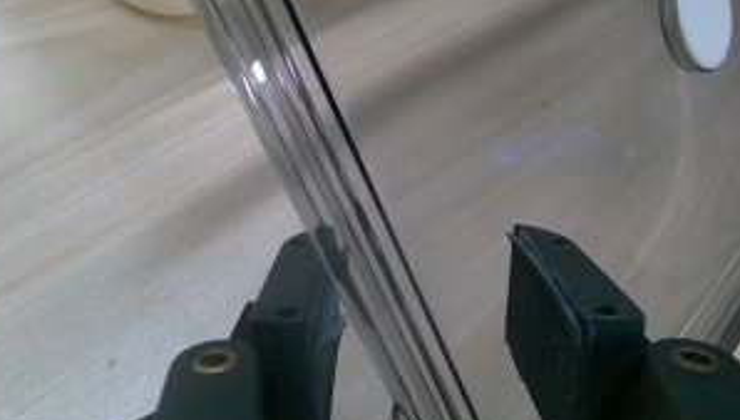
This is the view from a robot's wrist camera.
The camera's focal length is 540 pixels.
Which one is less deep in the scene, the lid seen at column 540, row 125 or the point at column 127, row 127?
The closer one is the point at column 127, row 127.
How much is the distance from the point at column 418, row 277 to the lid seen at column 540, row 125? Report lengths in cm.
Straight line: 8.8 centimeters.
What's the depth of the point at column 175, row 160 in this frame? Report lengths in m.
The point at column 175, row 160 sits about 0.162 meters away.
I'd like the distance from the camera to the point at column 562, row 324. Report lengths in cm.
7.8 centimeters or so.
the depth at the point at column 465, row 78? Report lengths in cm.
About 21.3 centimeters from the camera.
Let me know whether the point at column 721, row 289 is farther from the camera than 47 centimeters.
no
